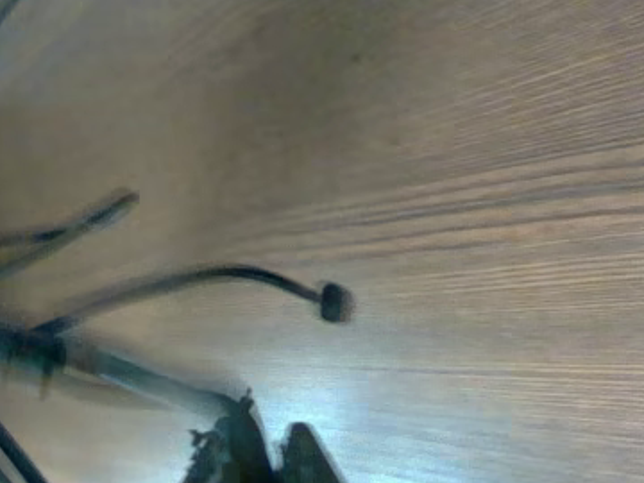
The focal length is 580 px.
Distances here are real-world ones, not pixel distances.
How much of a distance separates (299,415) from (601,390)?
201mm

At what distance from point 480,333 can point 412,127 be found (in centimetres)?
11.4

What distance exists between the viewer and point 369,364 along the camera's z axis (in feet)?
1.176

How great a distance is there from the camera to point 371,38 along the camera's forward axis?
32.4 cm

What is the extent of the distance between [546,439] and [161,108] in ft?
1.157

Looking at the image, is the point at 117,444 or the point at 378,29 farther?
the point at 117,444

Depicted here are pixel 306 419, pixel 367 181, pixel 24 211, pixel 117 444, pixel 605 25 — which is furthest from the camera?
pixel 24 211

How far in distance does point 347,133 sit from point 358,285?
9.1cm

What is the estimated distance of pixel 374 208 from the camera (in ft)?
1.115

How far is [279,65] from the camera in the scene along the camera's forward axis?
36.9 centimetres

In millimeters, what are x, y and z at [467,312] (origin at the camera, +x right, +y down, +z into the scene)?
(76, 37, 312)

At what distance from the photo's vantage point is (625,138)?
0.254m

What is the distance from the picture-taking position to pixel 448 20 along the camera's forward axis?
295mm

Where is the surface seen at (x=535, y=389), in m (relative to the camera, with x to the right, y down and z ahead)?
(0.105, 0.073, 0.295)

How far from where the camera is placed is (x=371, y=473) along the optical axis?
37.0 cm

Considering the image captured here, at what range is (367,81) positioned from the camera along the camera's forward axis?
0.330m

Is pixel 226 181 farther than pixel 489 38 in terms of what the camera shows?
Yes

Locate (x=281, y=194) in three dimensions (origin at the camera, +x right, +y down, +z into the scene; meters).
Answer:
(-0.027, -0.032, 0.386)

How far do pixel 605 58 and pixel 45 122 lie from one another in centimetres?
53.0

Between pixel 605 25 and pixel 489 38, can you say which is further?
pixel 489 38

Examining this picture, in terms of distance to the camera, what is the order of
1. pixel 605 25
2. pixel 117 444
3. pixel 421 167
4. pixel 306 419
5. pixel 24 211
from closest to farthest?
pixel 605 25 → pixel 421 167 → pixel 306 419 → pixel 117 444 → pixel 24 211

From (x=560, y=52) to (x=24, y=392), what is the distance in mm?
742

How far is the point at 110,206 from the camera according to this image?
528 millimetres
